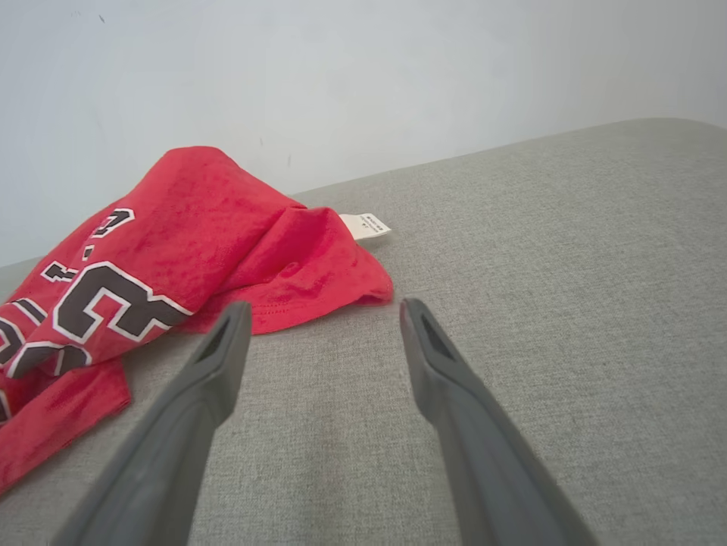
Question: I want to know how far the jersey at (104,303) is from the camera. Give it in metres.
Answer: Approximately 0.192 metres.

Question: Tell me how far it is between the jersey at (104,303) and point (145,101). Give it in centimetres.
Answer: Approximately 48.6 centimetres.

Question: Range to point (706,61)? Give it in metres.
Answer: Approximately 0.534 metres.

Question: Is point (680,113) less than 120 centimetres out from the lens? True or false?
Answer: True.

